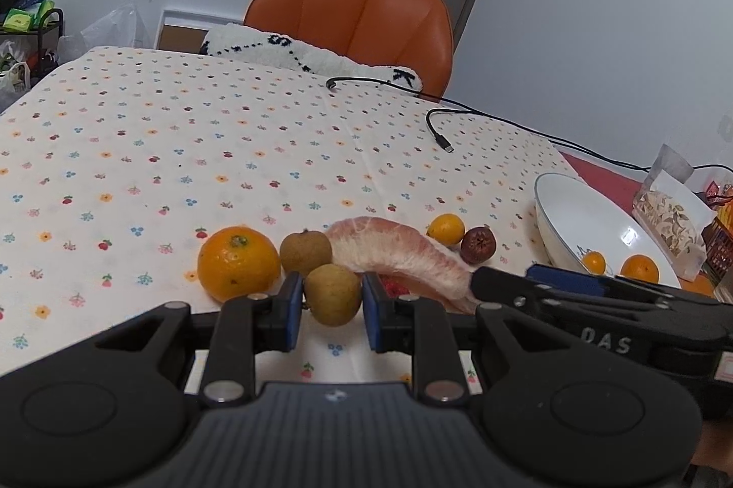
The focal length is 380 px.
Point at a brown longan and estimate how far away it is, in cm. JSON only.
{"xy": [333, 294], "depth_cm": 14.2}
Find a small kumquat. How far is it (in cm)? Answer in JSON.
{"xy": [445, 229], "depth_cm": 25.3}
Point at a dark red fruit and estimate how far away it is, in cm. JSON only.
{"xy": [478, 245], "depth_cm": 24.8}
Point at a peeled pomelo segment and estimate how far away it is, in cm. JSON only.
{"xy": [397, 253], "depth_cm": 20.1}
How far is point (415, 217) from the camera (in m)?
0.283
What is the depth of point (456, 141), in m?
0.442
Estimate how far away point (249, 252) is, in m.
0.164
